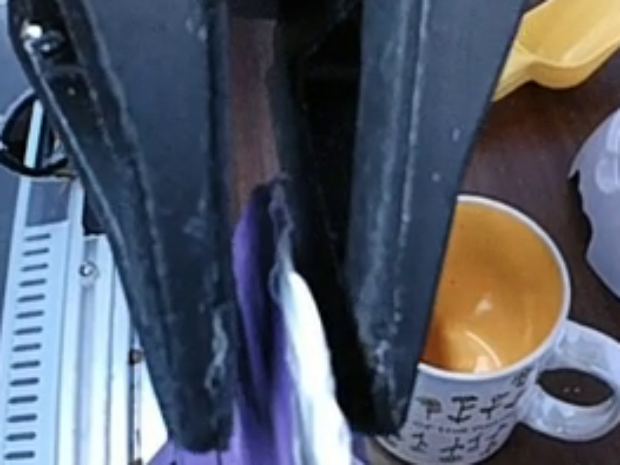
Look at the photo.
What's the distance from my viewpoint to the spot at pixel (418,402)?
around 0.327 metres
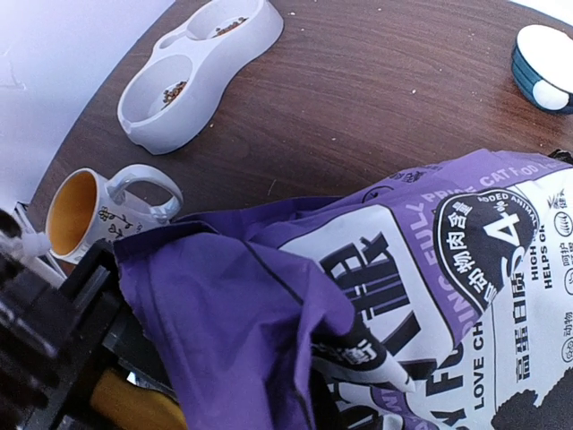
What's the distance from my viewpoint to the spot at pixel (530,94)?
around 0.239 metres
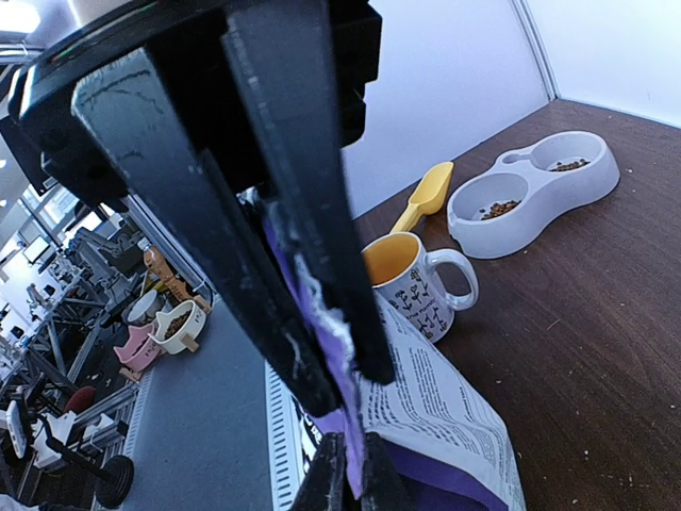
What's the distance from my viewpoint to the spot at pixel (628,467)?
around 0.195 metres
